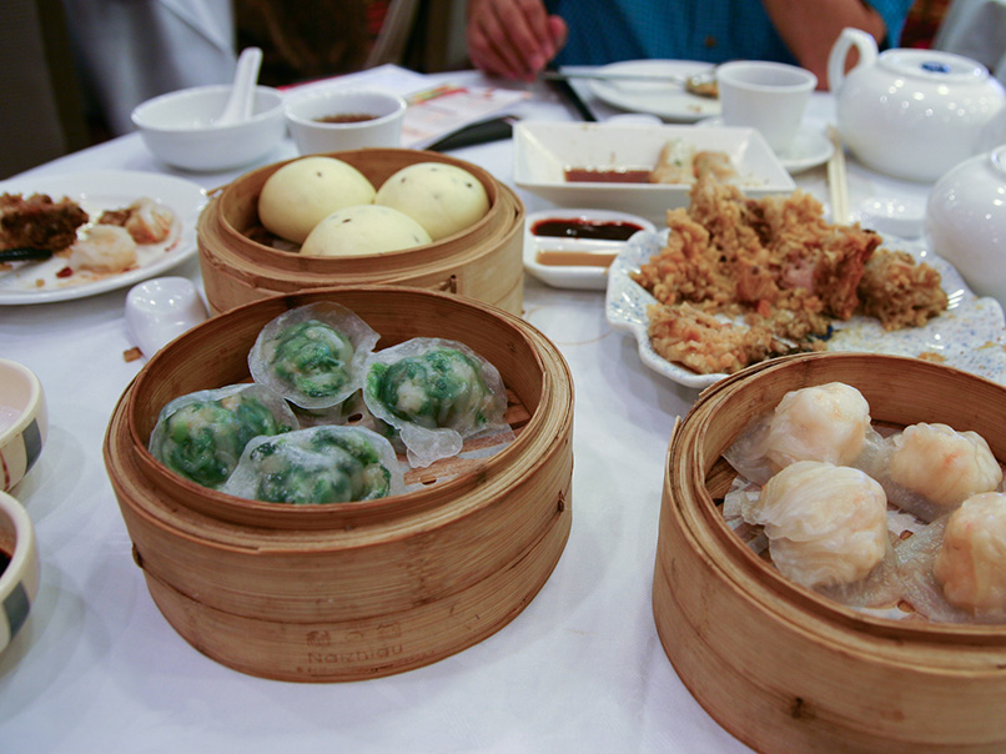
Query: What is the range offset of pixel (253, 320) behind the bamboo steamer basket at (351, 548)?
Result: 10.5 cm
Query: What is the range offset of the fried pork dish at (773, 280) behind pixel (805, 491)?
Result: 17.1 cm
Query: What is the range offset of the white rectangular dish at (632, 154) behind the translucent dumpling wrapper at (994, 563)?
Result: 35.4 cm
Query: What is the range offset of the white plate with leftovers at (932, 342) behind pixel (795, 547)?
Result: 15.2 cm
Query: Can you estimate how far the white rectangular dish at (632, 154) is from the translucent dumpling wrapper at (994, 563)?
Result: 42.9 cm
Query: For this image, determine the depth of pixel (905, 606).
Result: 31.8 cm
